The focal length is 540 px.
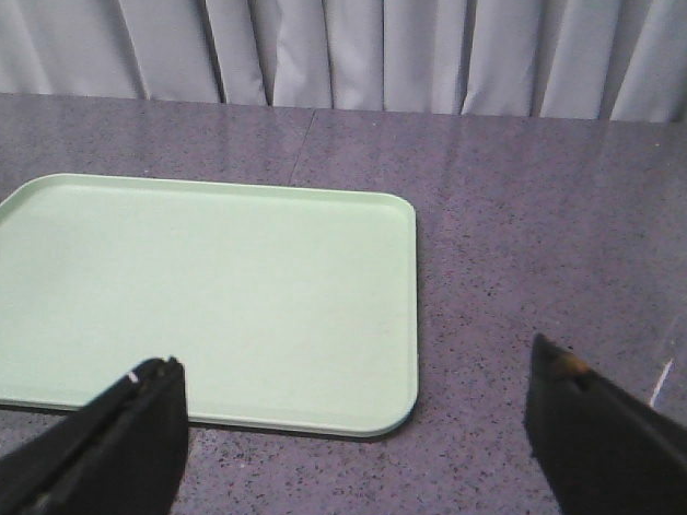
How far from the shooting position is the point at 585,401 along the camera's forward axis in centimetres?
9.0

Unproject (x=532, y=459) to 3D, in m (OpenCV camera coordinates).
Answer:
(0.107, 0.114, 0.310)

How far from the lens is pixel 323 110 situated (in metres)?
0.711

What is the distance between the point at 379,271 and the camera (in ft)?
1.428

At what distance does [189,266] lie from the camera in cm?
43.3

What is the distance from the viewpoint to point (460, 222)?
19.72 inches

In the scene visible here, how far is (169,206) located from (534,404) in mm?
451

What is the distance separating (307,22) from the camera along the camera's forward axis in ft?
2.167

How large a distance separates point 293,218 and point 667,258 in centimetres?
32.3

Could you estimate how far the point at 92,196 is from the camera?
1.717 feet

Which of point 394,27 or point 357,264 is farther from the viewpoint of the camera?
point 394,27

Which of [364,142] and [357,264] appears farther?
[364,142]

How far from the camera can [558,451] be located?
0.101 meters

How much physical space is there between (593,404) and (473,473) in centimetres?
23.6

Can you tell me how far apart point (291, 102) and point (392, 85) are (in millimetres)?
137

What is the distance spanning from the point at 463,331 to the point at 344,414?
113mm

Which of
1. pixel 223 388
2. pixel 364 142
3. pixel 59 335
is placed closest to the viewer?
pixel 223 388

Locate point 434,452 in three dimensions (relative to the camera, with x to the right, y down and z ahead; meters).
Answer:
(0.052, 0.111, 0.313)

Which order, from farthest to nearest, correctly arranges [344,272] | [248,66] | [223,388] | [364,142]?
[248,66], [364,142], [344,272], [223,388]

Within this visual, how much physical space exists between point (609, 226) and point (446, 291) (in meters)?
0.187

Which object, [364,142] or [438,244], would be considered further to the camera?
[364,142]

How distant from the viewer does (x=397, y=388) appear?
0.343m

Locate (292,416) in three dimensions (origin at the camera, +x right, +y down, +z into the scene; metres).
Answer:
(-0.030, 0.095, 0.326)
